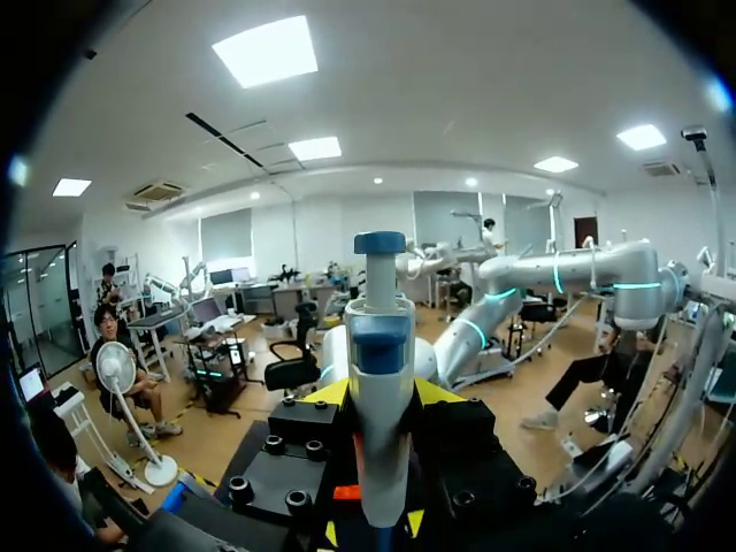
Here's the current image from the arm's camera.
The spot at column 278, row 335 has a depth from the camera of 11.4 feet.
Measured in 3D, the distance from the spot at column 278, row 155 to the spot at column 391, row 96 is 5.7 feet.
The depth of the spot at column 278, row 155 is 8.7 feet.
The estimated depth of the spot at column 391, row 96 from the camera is 5.3 feet.
